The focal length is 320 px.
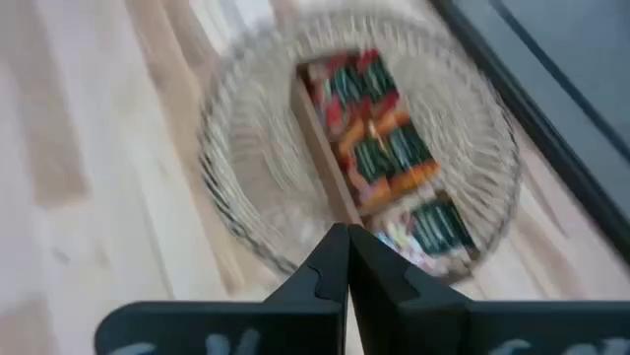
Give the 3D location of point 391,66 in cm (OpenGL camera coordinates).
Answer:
(9.7, 14.5, -41.0)

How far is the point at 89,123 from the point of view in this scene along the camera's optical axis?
13.09 inches

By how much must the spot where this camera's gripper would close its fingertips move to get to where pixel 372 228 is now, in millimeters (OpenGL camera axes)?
(38, -23, -165)

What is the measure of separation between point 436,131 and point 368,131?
137 millimetres

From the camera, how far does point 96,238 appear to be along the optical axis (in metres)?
0.291

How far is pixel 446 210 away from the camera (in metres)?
0.256

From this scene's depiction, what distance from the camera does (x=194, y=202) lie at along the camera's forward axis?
31.5cm

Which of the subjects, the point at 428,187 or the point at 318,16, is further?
the point at 318,16

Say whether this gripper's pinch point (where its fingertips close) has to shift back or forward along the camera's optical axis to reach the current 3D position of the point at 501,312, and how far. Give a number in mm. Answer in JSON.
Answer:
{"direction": "back", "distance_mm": 74}

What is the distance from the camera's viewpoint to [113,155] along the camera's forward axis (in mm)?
323

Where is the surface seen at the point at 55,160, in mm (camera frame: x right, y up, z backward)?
(-258, 19, -313)

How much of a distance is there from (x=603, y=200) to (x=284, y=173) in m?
0.368

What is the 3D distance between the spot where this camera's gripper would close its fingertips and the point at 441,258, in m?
0.173

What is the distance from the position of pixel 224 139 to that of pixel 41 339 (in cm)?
22.9

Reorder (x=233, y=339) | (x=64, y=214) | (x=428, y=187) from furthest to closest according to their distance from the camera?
(x=64, y=214) → (x=428, y=187) → (x=233, y=339)

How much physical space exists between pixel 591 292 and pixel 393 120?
0.284 m

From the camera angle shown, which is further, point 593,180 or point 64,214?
point 593,180

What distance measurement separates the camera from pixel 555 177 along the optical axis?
38.3cm

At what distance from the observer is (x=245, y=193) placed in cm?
32.2

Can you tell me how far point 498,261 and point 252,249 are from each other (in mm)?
255

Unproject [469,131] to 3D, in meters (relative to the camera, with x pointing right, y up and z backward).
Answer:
(0.187, 0.058, -0.388)

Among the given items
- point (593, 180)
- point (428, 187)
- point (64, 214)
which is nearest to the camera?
point (428, 187)

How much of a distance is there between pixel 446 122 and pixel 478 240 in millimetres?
143

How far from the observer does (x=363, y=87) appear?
0.992 feet

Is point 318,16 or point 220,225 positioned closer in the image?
point 220,225

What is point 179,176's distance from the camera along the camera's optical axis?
0.324 metres

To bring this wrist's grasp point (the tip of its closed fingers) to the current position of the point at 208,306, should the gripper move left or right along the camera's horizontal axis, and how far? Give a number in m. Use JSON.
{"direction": "left", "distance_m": 0.023}
